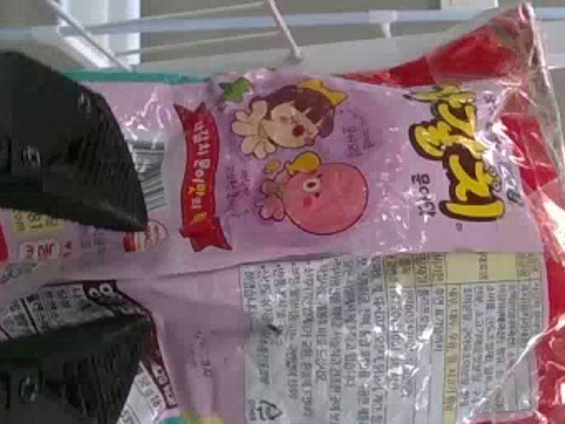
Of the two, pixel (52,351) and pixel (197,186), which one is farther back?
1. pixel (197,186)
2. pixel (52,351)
1.
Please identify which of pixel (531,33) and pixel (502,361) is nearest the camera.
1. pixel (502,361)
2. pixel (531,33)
1.
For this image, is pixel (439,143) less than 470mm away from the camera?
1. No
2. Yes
2.
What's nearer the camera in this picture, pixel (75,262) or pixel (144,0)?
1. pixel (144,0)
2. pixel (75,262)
2.
